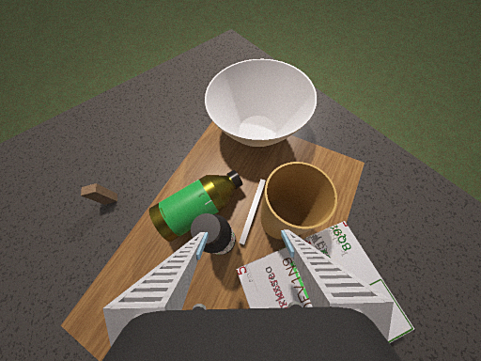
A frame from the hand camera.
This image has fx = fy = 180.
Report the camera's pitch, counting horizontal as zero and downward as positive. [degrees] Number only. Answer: 66
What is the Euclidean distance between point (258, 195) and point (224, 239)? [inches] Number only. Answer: 4.7
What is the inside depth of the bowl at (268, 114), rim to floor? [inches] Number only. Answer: 3.4
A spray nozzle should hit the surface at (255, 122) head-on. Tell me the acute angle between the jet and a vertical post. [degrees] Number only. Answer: 0
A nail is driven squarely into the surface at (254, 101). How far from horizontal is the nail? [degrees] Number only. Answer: 34
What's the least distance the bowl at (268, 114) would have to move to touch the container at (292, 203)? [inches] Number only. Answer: 2.3
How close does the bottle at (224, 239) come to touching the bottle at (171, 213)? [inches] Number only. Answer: 0.5
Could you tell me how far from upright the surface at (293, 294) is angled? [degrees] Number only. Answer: 90
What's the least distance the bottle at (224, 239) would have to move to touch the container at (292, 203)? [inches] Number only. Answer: 1.7
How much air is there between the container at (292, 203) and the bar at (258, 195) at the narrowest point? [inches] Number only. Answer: 0.3
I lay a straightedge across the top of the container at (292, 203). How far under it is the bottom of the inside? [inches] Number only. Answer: 4.8
